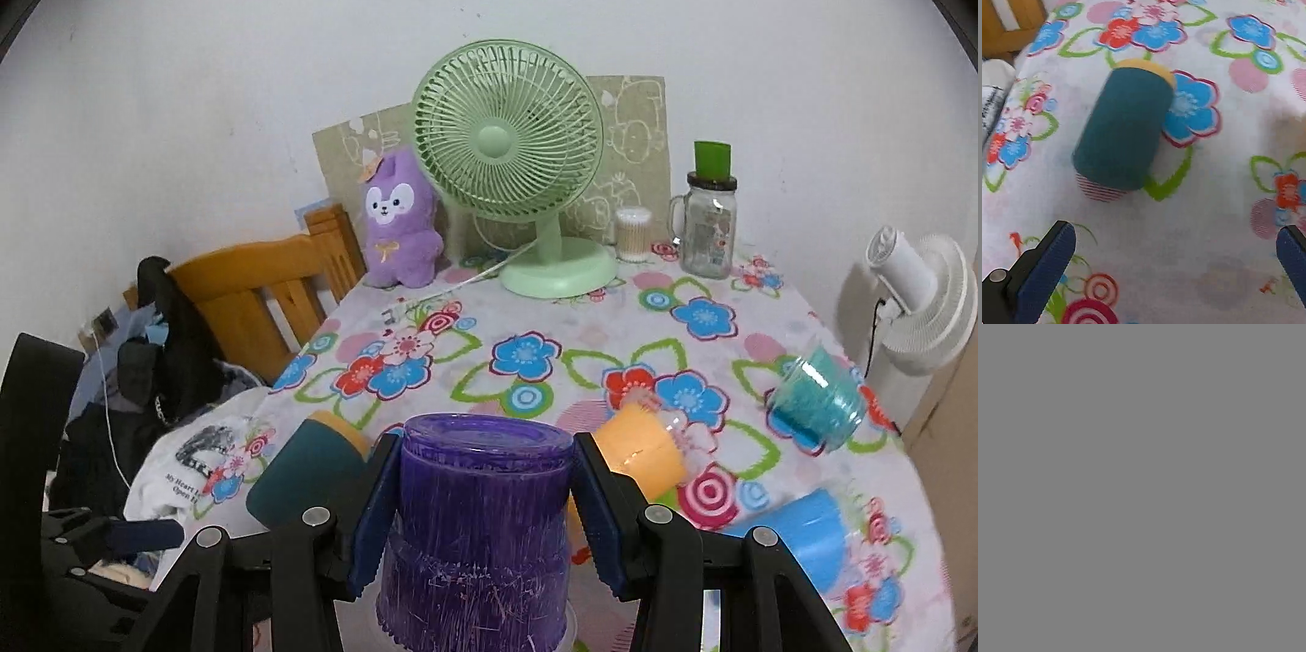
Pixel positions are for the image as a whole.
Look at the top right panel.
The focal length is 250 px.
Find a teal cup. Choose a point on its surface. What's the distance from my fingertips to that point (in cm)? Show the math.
Where the fingertips would meet: at (1173, 217), depth ~ 13.1 cm
Teal cup: at (1122, 129), depth ~ 19.3 cm
Forward = object depth - fingertip depth = 19.3 - 13.1 = 6.2 cm
Right of the fingertips ~ -4.0 cm
Down from the fingertips ~ -5.3 cm
Distance = sqrt(forward**2 + right**2 + down**2) = sqrt(6.2**2 + (-4.0)**2 + (-5.3)**2) = 9.1 cm
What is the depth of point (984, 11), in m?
0.484
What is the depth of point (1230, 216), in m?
0.219
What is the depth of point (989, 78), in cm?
43.7
